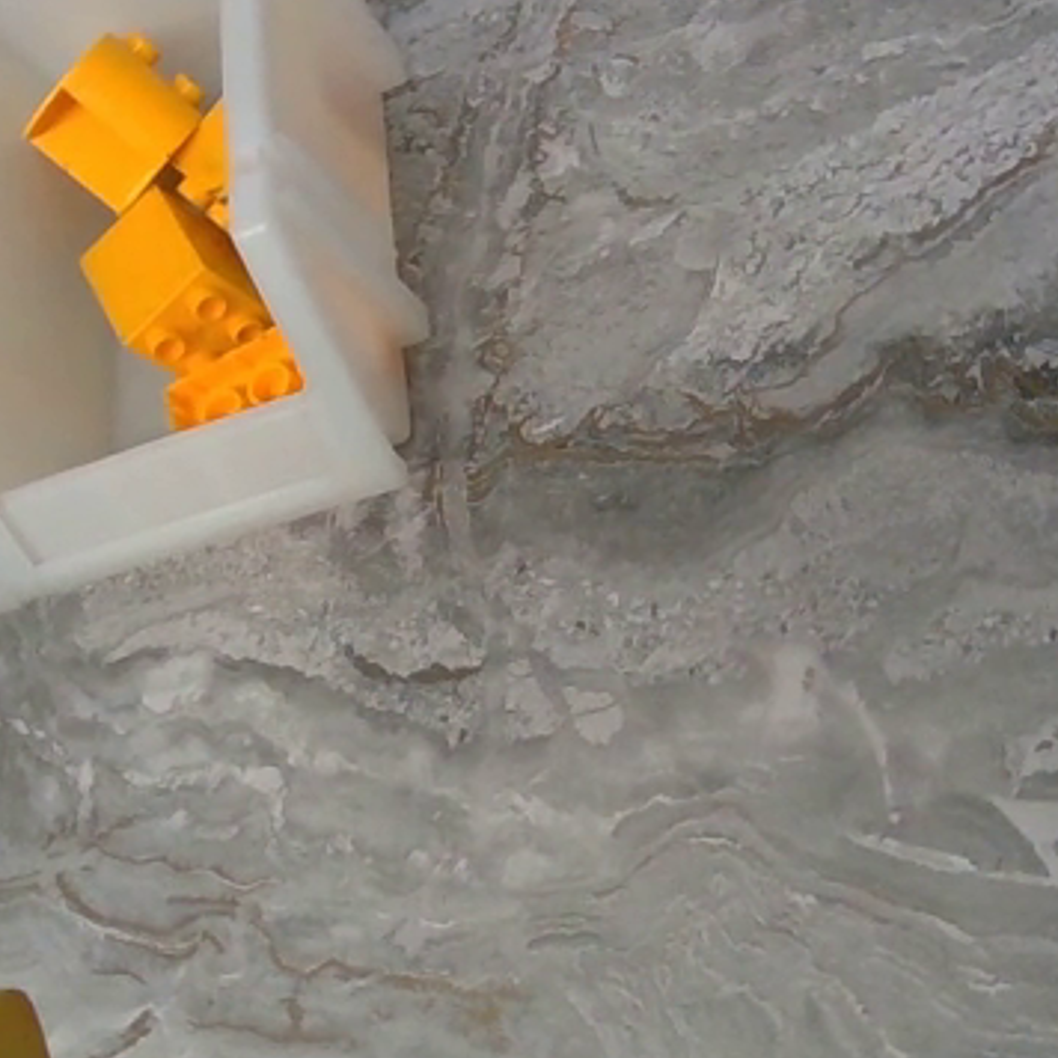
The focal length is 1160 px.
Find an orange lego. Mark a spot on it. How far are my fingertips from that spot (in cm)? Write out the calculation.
Where the fingertips would meet: at (620, 1038), depth ≈ 9.3 cm
Orange lego: at (111, 123), depth ≈ 31.5 cm
Forward = object depth − fingertip depth = 31.5 − 9.3 = 22.2 cm
Right of the fingertips ≈ -13.7 cm
Down from the fingertips ≈ -16.6 cm
Straight-line distance = √(forward² + right² + down²) = √(22.2² + (-13.7)² + (-16.6)²) = 30.9 cm
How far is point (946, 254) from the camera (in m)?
0.268
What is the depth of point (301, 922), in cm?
28.2
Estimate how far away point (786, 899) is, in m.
0.241
